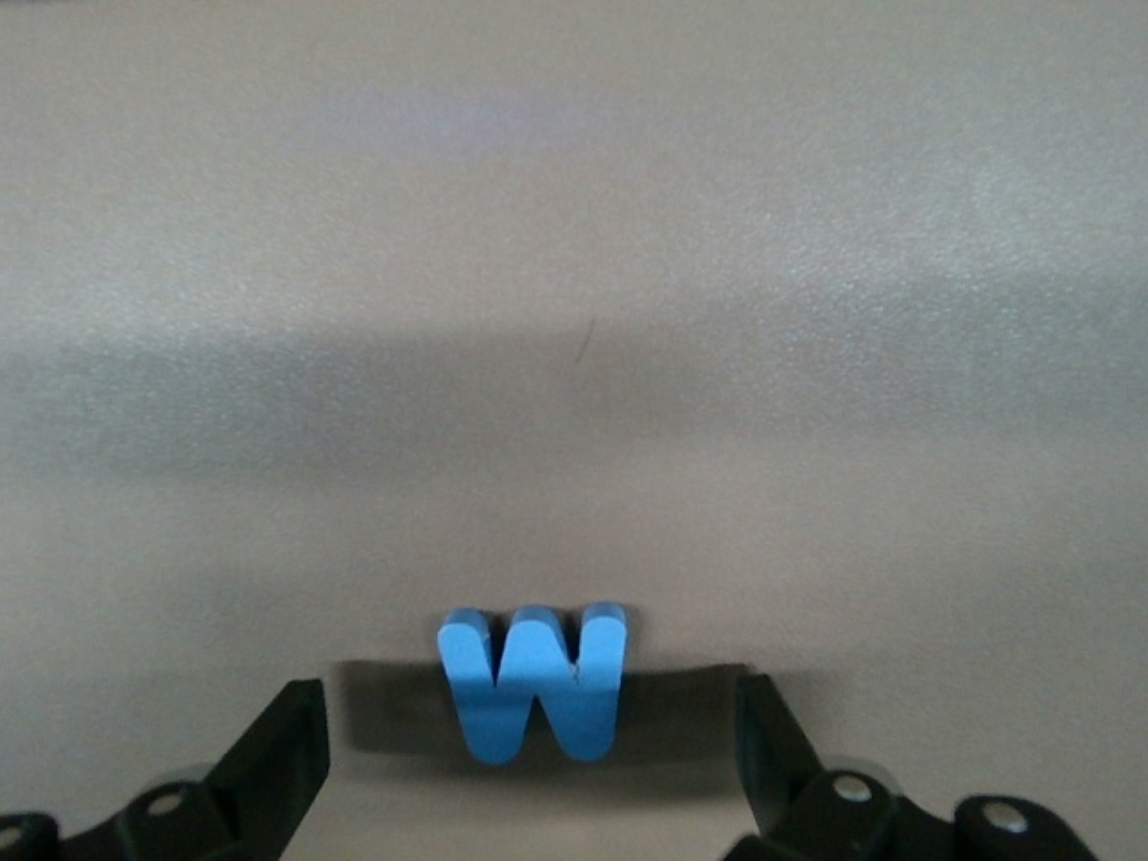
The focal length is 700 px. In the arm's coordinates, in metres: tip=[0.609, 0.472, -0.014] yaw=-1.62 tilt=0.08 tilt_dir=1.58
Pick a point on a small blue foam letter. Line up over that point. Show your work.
Small blue foam letter: pixel (576, 695)
Going straight down, the gripper lands at: (531, 685)
Error right in the picture ≈ 0.013 m
Error up in the picture ≈ 0.009 m
Picture right, in the arm's axes = (cos(yaw), sin(yaw)) = (cos(-1.62), sin(-1.62)) = (-0.049, -0.999)
Picture up, in the arm's axes = (-sin(yaw), cos(yaw)) = (0.999, -0.049)
Move = error right × picture right + error up × picture up = 0.013 × (-0.049, -0.999) + 0.009 × (0.999, -0.049) = (0.008, -0.013) m
Target = tip + move = (0.609, 0.472) + (0.008, -0.013) = (0.617, 0.459) m
Length of the move = √(0.008² + (-0.013)²) = 0.015 m
Lined up before moving (within 0.02 m)? 0.015 < 0.02, so yes
